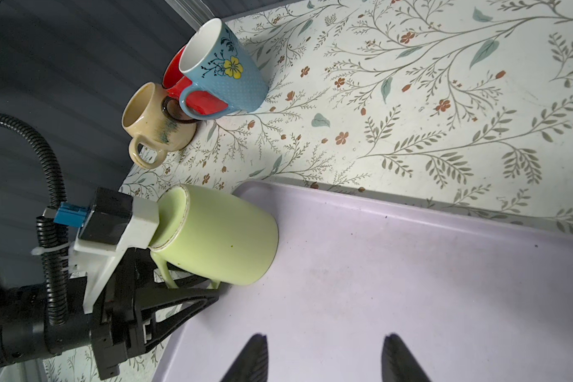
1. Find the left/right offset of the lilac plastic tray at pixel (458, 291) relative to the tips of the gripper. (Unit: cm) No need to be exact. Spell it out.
Right: ten centimetres.
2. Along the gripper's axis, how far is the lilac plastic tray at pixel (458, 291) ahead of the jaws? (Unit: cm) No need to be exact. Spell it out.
Eight centimetres.
